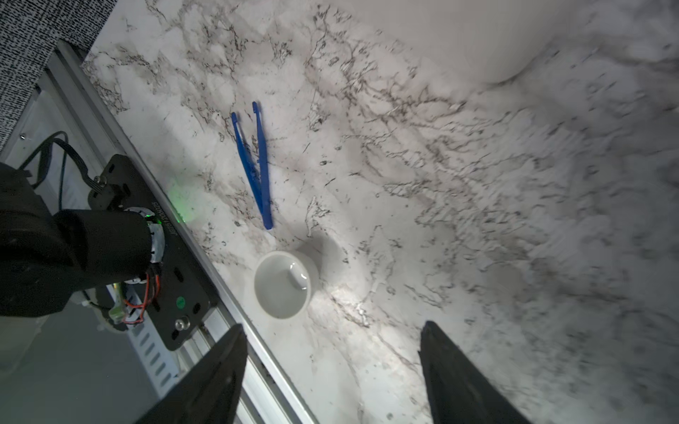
To get my fingers lined up with the small round whitish dish at (282, 284), which way and how far do I move sideways? Roughly is fine.
3 cm left

Determine the axial distance between the fingertips and the small round whitish dish at (282, 284). Roughly is fine.
About 8 cm

